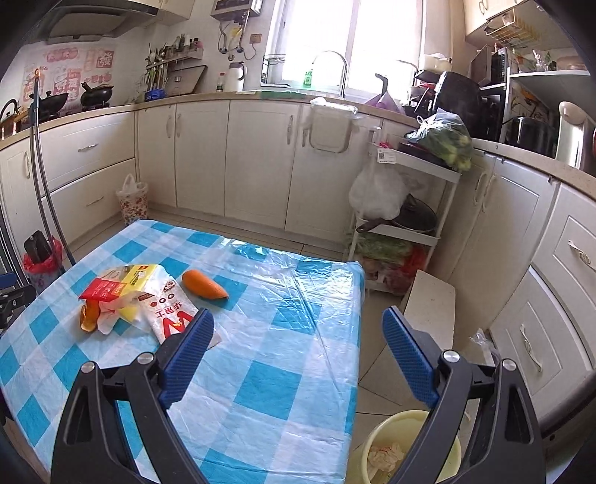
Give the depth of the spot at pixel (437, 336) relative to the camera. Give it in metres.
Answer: That's 0.487 m.
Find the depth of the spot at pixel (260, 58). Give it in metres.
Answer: It's roughly 1.191 m from the lens.
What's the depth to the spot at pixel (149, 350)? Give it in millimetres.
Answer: It's roughly 207 mm from the lens.
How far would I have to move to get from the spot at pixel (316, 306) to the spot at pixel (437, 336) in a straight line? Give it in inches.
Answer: About 16.1 in.
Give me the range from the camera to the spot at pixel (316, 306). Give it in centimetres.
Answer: I'd say 31.0 cm.
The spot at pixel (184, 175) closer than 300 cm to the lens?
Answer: Yes
